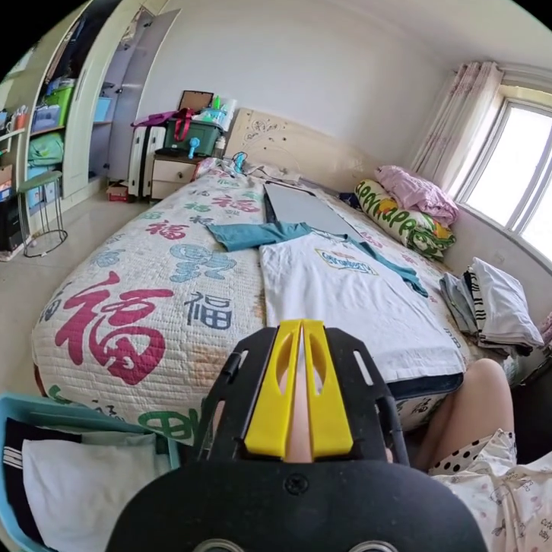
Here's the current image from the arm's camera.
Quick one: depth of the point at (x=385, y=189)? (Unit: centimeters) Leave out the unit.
217.9
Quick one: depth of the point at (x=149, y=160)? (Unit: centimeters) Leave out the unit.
211.3
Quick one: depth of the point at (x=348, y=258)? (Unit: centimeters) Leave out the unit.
85.1
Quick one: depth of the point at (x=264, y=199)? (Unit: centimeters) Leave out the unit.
138.7
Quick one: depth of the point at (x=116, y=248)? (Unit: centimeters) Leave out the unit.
51.2
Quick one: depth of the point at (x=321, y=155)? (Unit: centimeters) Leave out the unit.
259.9
